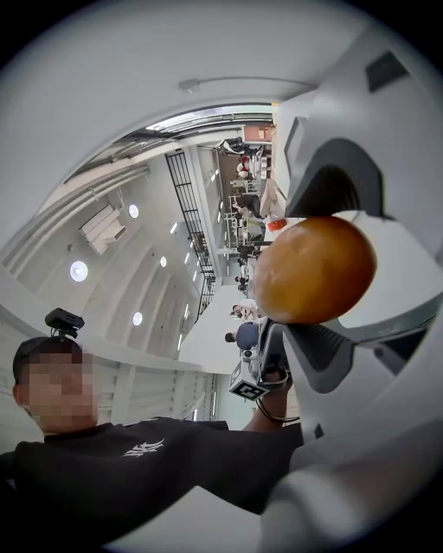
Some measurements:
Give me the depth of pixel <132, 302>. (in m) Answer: Pixel <132, 302> has a depth from the camera of 4.77 m.
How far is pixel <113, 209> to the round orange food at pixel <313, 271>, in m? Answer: distance from pixel <113, 209> to the round orange food at pixel <313, 271> is roughly 5.84 m
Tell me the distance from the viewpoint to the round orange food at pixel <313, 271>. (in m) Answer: From the viewpoint of this photo, the round orange food at pixel <313, 271> is 0.06 m away.
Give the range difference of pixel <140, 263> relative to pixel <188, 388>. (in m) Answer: Along the optical axis, pixel <140, 263> is offset behind pixel <188, 388> by 2.09 m.
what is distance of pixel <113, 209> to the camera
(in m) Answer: Pixel <113, 209> appears at a camera distance of 3.65 m.
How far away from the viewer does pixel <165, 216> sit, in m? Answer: Along the camera's viewing axis, pixel <165, 216> is 5.78 m out.
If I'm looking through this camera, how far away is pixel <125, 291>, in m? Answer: The camera sees pixel <125, 291> at a depth of 4.46 m.
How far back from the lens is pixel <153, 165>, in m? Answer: Along the camera's viewing axis, pixel <153, 165> is 4.07 m out.
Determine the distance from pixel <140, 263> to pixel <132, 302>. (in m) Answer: In the real scene, pixel <140, 263> and pixel <132, 302> are separated by 1.80 m, point to point.
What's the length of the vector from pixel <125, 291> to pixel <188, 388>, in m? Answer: As the crow flies, pixel <125, 291> to pixel <188, 388> is 4.19 m.
